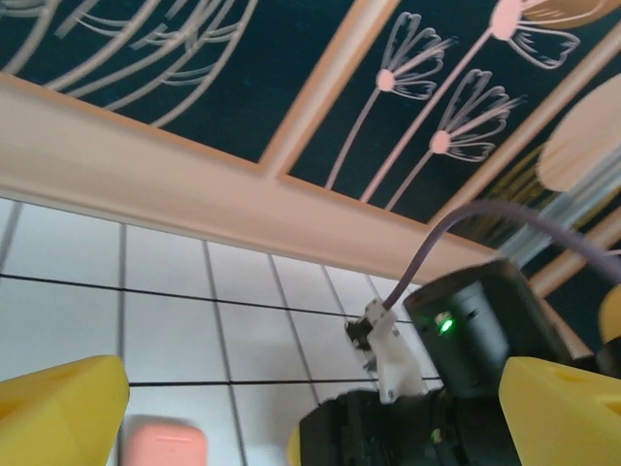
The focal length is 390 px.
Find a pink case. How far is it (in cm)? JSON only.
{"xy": [156, 444], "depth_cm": 28.0}
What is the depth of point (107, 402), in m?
0.084
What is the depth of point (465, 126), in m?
0.554
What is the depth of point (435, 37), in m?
0.443
